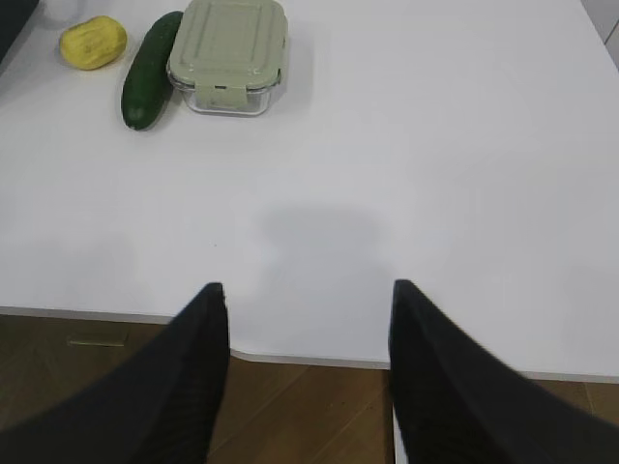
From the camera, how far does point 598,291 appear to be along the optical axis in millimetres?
384

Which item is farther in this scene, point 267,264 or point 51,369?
point 51,369

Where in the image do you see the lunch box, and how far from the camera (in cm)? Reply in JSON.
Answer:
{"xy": [230, 53], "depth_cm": 44.8}

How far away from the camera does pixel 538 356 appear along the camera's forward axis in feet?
1.15

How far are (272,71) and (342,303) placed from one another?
224mm

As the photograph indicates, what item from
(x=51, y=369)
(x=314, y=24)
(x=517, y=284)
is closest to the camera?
(x=517, y=284)

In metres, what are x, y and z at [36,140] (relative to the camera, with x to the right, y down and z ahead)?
(-0.258, -0.069, 0.448)

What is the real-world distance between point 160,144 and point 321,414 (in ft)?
2.45

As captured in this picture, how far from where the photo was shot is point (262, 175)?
437 millimetres

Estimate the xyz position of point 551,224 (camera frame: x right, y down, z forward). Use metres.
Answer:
(0.210, 0.009, 0.419)

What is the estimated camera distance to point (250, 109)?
0.47 m

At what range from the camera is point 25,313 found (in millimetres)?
361

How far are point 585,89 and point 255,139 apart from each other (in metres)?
0.37

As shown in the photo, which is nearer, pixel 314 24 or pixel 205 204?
pixel 205 204

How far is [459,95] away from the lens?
51.0cm

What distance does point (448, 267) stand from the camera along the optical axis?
1.281 ft

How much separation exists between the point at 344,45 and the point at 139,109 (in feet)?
0.80

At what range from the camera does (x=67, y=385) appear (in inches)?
39.81
